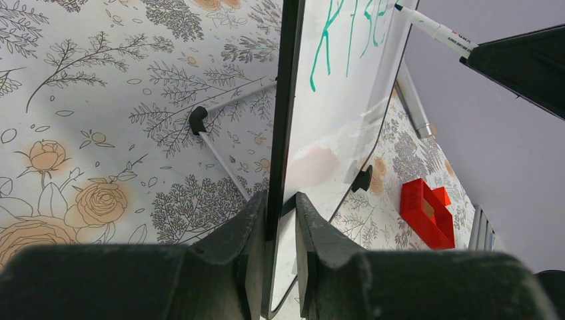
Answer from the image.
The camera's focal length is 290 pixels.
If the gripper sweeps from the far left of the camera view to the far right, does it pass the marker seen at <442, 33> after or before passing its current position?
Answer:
after
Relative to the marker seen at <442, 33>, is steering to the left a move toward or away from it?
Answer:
away from
